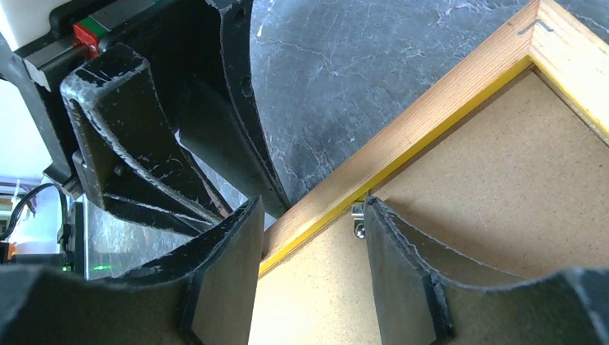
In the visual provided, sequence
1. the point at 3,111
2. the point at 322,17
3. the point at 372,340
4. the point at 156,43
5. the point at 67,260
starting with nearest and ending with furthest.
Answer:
the point at 156,43, the point at 372,340, the point at 322,17, the point at 67,260, the point at 3,111

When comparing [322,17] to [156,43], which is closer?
[156,43]

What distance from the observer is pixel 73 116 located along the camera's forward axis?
0.104 meters

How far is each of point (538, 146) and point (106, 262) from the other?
0.437 metres

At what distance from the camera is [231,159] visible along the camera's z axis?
0.604 feet

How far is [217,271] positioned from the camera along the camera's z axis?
8.0 centimetres

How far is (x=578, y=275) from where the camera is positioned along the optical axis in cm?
3.3

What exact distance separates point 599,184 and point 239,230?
109 mm

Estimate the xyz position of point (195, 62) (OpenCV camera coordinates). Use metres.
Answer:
(-0.045, -0.045, 0.147)

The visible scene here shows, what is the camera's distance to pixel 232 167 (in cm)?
18.8

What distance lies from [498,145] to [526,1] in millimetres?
57

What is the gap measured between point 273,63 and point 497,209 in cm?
17.0

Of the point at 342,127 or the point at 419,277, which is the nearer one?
the point at 419,277

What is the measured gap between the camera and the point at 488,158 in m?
0.127

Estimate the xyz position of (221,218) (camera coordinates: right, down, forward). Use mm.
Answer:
(-36, 20, 159)

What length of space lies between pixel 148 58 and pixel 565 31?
0.138m

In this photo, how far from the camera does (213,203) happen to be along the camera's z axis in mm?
155

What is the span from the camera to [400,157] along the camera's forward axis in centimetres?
14.4

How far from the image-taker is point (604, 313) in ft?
0.100

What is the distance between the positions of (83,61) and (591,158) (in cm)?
15.5

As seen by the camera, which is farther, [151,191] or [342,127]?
[342,127]

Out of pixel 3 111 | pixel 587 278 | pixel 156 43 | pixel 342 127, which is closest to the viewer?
pixel 587 278

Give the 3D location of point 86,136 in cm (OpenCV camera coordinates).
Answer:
(-6.9, -1.1, 11.4)
